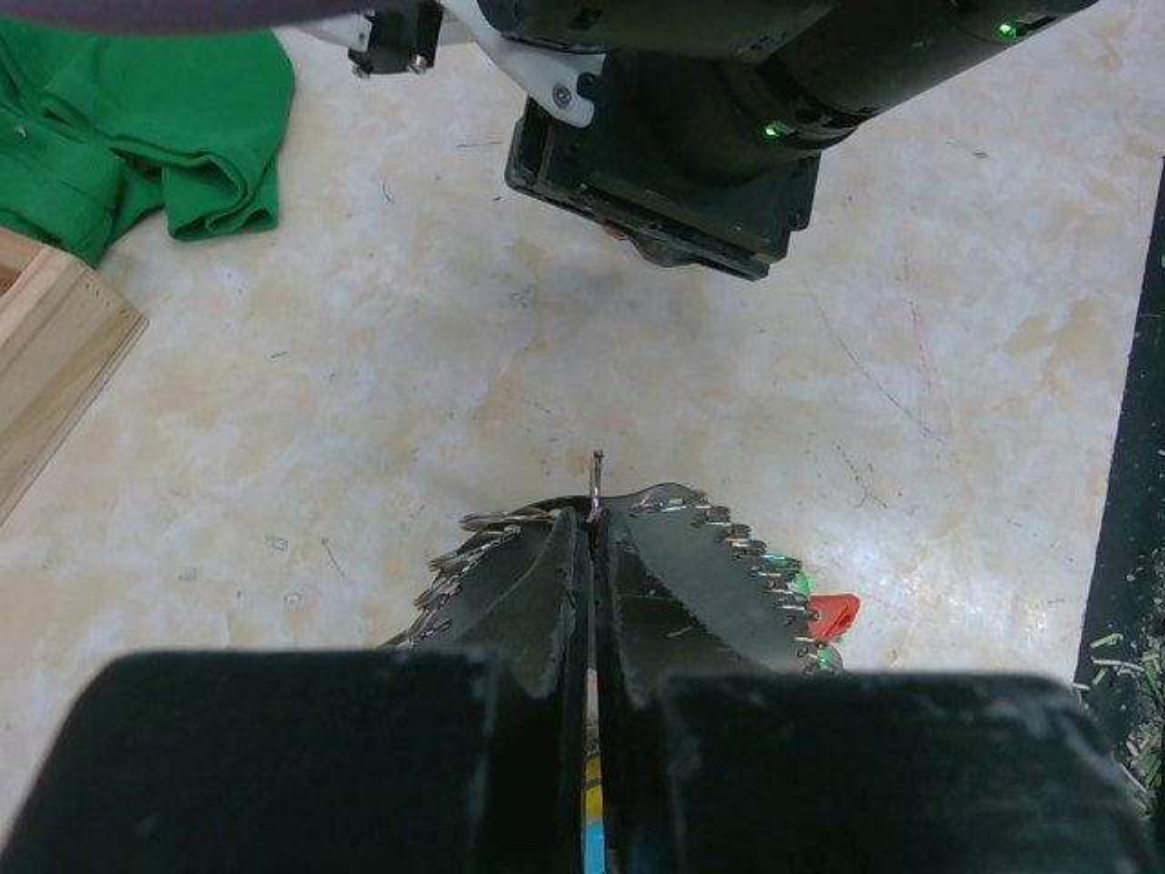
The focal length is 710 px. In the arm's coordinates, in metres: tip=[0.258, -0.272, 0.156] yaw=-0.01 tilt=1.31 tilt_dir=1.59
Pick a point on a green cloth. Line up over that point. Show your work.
Green cloth: pixel (119, 126)
Spot straight below the gripper: (631, 640)
Gap right in the picture ≈ -0.253 m
Gap up in the picture ≈ 0.246 m
Picture right, in the arm's axes = (cos(yaw), sin(yaw)) = (cos(-0.01), sin(-0.01)) = (1.000, -0.010)
Picture up, in the arm's axes = (-sin(yaw), cos(yaw)) = (0.010, 1.000)
Move = gap right * picture right + gap up * picture up = -0.253 * (1.000, -0.010) + 0.246 * (0.010, 1.000) = (-0.251, 0.249) m
Goal = tip + move = (0.258, -0.272) + (-0.251, 0.249) = (0.007, -0.023) m
Distance to move = sqrt((-0.251)^2 + 0.249^2) = 0.354 m
Lined up to begin with (within 0.02 m)? 0.354 >= 0.02, so no
